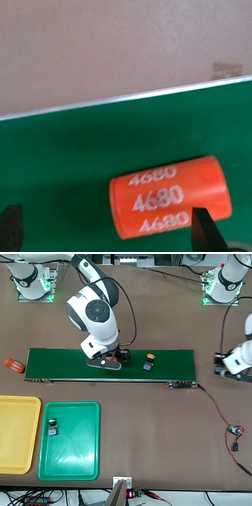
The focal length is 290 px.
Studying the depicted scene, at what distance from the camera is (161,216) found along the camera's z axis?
20.5 centimetres

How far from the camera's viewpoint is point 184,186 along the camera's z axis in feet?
0.670

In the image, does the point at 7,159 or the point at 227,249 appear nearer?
the point at 227,249

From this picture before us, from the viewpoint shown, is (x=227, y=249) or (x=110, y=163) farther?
(x=110, y=163)

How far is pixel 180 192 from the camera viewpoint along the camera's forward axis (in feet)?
0.667

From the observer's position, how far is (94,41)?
11.32 inches

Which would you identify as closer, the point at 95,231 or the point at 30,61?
the point at 95,231

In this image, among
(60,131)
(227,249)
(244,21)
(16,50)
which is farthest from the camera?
(16,50)

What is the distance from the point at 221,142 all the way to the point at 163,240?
9.7 cm

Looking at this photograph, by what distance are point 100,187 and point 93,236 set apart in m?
0.046

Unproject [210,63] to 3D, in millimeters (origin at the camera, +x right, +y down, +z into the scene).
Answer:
(85, -63, 284)

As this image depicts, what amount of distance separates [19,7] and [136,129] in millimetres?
179

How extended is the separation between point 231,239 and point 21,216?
0.175 metres

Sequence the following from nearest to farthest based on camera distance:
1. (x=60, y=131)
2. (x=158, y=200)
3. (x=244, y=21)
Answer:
(x=158, y=200) < (x=60, y=131) < (x=244, y=21)

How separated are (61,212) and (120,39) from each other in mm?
172

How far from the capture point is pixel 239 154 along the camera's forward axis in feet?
0.752

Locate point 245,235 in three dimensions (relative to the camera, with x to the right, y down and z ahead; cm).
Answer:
(9.9, 9.0, 24.1)

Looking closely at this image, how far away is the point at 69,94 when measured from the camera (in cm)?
30.0

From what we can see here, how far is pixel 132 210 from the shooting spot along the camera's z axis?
207mm

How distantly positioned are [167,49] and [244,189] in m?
0.148

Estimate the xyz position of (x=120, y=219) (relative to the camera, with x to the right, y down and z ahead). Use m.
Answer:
(-0.004, 0.067, 0.209)

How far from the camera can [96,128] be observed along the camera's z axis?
0.233m

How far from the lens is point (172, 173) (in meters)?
0.212
